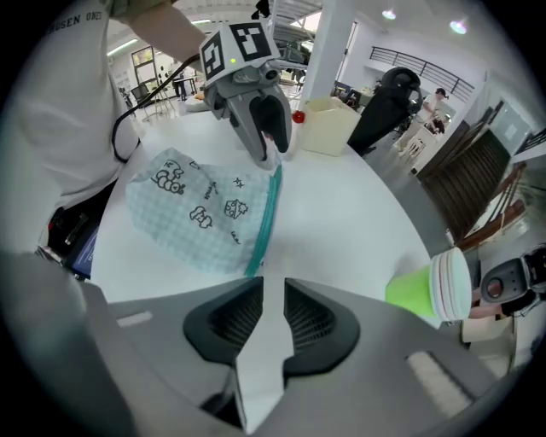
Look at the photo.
which one is more distant the spot at pixel (269, 114) or the spot at pixel (284, 260)
The spot at pixel (269, 114) sits farther back.
What's the distance from my viewpoint to the spot at pixel (219, 104)? No need to be exact.
Roughly 14 cm from the viewpoint.
Which is farther out, the spot at pixel (322, 107) or the teal zip strip seen at (266, 213)?
The spot at pixel (322, 107), by depth.
What's the camera's distance to the spot at pixel (352, 122)? No need to be exact.
Estimated at 20 cm.
